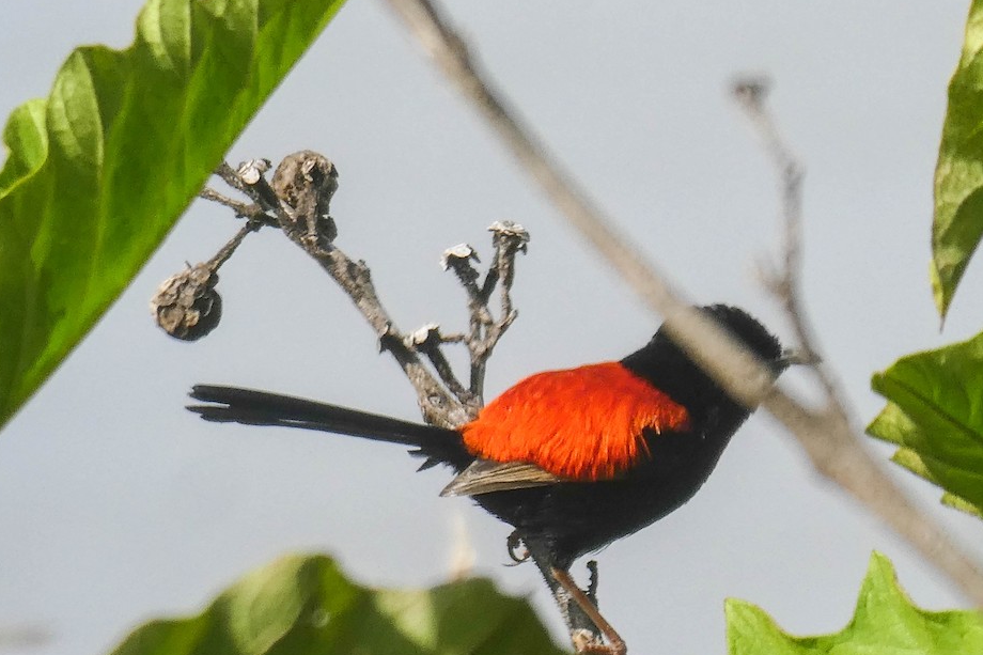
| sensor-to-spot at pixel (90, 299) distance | 27 centimeters |
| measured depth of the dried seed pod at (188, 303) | 35 centimeters |
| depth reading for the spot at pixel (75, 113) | 27 centimeters |
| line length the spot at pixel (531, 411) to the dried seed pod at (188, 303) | 14 centimeters |
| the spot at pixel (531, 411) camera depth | 48 centimeters |
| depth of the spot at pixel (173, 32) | 27 centimeters |
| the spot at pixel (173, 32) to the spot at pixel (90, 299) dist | 4 centimeters |
